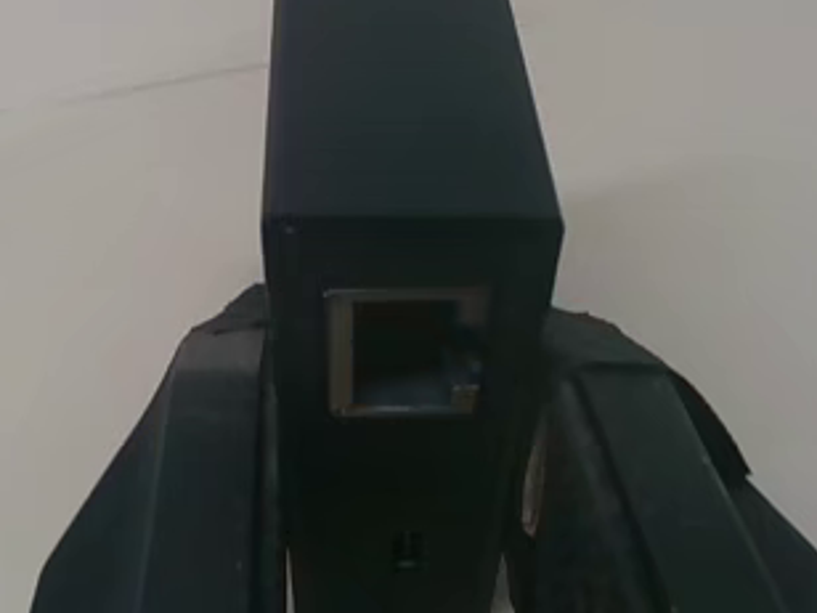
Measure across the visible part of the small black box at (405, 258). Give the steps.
Real span ≈ 2.0 cm
Edge pixels: (263, 258), (558, 258)
Span in the image = 558 − 263 = 295 px
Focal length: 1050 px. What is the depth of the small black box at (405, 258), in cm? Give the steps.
Depth = focal length × real span ÷ span in the image = 1050 × 2.0 ÷ 295 = 7.1 cm
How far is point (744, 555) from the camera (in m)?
0.062
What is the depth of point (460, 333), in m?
0.077
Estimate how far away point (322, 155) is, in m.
0.076
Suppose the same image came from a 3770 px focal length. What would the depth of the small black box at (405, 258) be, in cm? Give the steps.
Depth = focal length × real span ÷ span in the image = 3770 × 2.0 ÷ 295 = 25.6 cm
